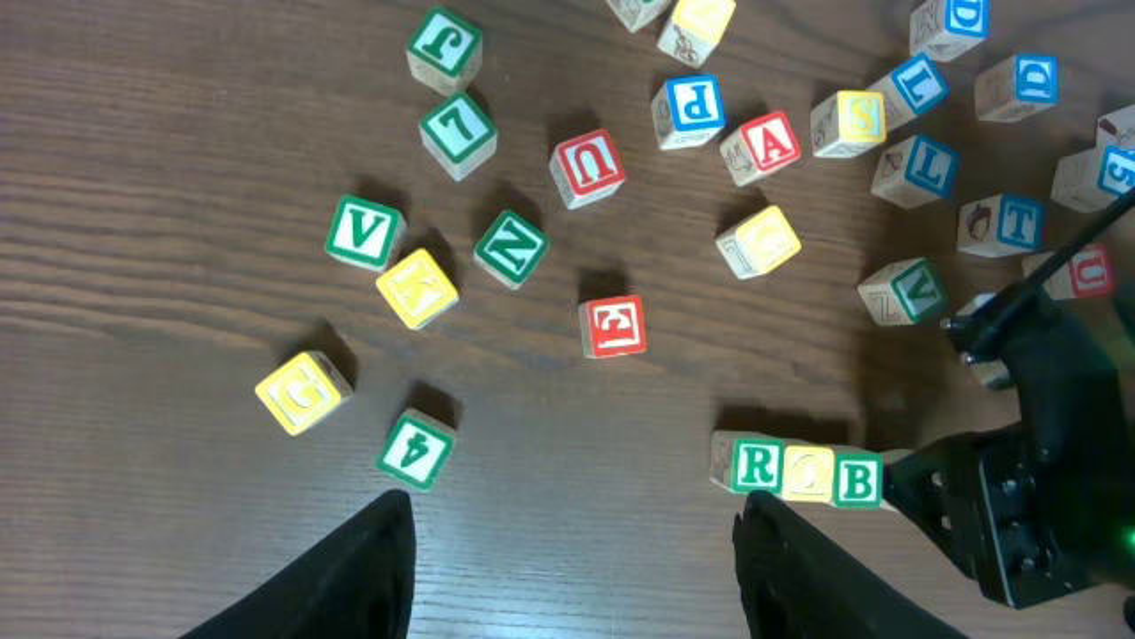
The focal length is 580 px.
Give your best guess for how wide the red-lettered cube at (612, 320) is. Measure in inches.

1.3 inches.

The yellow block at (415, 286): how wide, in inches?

1.2 inches.

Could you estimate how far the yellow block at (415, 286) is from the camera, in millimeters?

289 millimeters.

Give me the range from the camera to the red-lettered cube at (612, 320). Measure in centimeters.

30.5 centimeters.

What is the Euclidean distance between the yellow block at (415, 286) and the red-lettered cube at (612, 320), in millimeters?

102 millimeters.

